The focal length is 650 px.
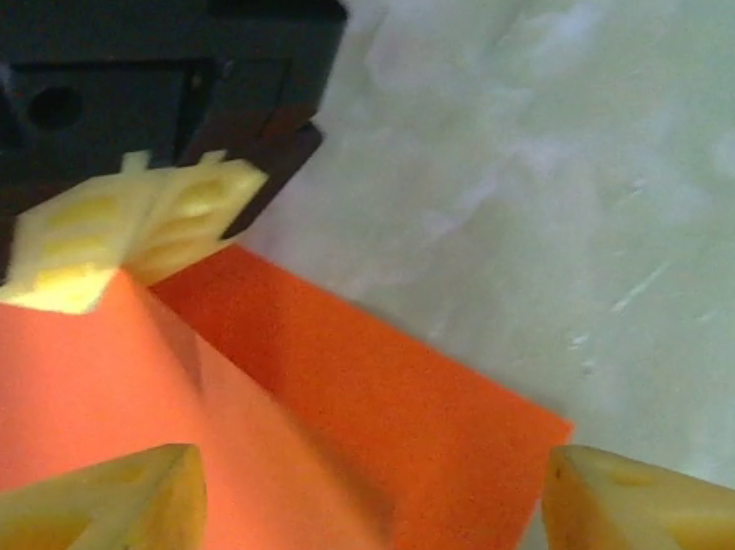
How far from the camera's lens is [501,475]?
0.458ft

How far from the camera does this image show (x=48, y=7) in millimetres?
60

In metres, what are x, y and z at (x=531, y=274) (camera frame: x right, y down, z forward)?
(0.038, 0.000, 0.149)

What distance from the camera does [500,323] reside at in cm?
14.8

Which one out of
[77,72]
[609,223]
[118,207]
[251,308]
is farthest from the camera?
[251,308]

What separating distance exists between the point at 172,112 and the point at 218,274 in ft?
0.34

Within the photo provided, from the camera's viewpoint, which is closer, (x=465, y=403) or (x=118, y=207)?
(x=118, y=207)

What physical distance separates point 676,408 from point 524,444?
0.103 feet

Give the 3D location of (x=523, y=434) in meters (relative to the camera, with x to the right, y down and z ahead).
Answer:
(0.033, 0.034, 0.140)

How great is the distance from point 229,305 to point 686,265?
11.3cm

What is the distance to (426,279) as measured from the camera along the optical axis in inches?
6.21

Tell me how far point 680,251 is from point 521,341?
3.9 cm

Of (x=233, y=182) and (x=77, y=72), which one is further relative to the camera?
(x=233, y=182)

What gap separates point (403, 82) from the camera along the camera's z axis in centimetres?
17.5

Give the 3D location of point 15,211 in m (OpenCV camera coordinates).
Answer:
(-0.045, -0.008, 0.081)

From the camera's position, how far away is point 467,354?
14.9 cm

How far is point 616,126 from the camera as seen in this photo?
15.1 cm

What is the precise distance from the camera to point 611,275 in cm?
14.2

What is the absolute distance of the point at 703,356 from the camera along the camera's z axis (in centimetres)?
13.2

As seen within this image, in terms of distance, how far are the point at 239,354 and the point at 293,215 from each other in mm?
40

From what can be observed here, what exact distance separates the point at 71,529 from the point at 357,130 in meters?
0.13

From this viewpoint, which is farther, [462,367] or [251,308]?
[251,308]

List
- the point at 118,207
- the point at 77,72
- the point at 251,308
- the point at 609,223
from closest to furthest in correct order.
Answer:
the point at 77,72 → the point at 118,207 → the point at 609,223 → the point at 251,308
